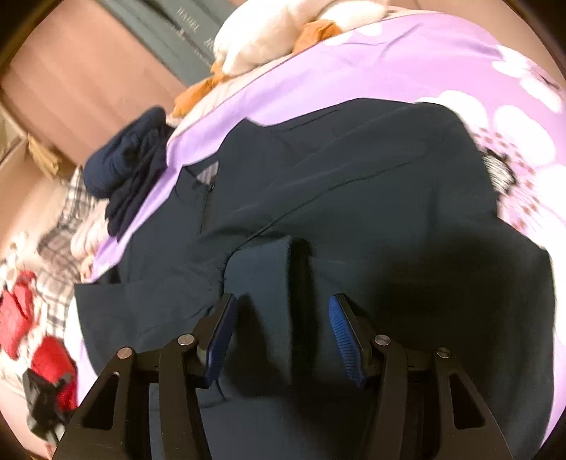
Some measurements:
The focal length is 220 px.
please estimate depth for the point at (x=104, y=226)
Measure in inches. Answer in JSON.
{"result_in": 21.7}

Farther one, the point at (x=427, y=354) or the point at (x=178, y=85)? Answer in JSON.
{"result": "point at (x=178, y=85)"}

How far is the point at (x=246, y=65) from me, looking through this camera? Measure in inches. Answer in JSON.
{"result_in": 15.3}

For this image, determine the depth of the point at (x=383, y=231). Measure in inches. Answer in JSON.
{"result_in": 4.5}

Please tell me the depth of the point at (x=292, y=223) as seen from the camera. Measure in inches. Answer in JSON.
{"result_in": 5.9}

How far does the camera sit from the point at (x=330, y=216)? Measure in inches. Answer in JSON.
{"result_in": 5.3}

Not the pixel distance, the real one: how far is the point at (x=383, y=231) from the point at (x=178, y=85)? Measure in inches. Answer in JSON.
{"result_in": 46.8}

